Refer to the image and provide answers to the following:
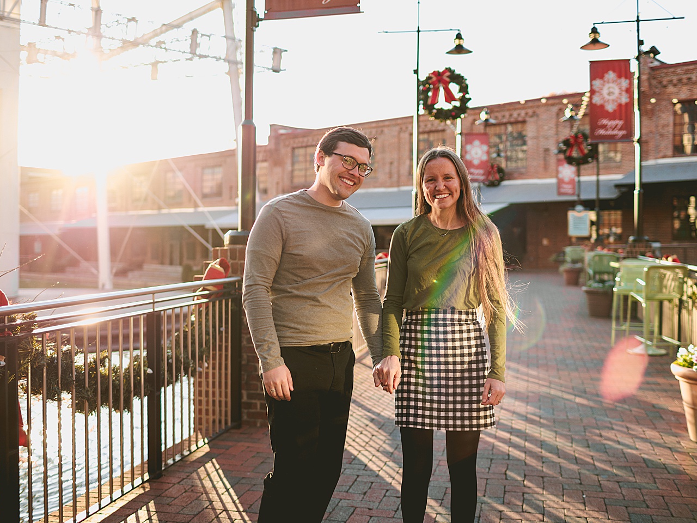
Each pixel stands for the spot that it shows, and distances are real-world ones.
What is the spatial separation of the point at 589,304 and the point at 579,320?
0.69m

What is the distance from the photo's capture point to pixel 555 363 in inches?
325

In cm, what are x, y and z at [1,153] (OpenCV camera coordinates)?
(-853, -264, 1511)

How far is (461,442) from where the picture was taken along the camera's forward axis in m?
2.68

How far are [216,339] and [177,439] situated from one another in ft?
5.21

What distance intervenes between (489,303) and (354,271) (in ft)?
2.02

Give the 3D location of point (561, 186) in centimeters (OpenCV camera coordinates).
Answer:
(834, -295, 2453)

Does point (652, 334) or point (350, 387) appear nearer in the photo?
point (350, 387)

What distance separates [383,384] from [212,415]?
2.67 metres

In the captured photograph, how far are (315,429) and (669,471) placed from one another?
296cm

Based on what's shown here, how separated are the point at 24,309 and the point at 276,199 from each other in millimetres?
1224

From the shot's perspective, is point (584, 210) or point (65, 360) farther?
point (584, 210)

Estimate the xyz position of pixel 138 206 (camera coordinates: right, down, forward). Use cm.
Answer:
(-1425, -374, 4177)

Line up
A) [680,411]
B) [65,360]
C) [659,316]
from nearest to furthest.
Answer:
[65,360] → [680,411] → [659,316]

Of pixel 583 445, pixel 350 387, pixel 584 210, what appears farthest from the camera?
pixel 584 210

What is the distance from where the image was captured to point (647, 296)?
27.4 feet

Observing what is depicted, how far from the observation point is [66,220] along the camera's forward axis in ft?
143

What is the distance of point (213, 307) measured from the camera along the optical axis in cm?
471

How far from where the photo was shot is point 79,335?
3.37 metres

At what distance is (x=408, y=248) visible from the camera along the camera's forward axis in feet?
8.95

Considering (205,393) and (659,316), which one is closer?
(205,393)

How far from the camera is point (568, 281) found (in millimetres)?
21572

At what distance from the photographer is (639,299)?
8.95m
